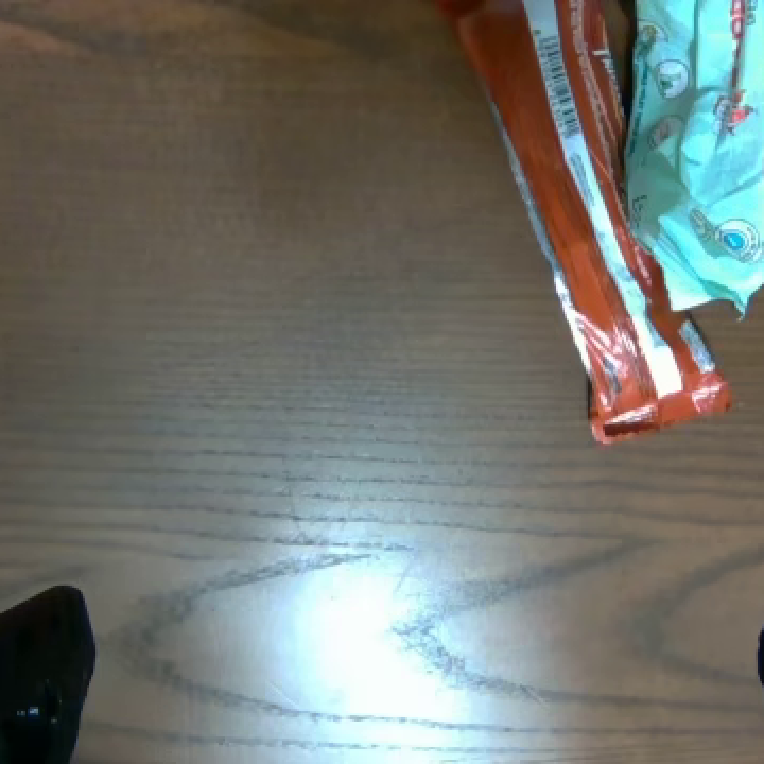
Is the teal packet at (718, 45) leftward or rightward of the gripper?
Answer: Right.
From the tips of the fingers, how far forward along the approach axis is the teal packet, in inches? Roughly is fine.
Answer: 6 inches.
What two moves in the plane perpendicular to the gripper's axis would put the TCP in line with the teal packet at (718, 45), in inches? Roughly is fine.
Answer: 3 inches to the right; 3 inches up.
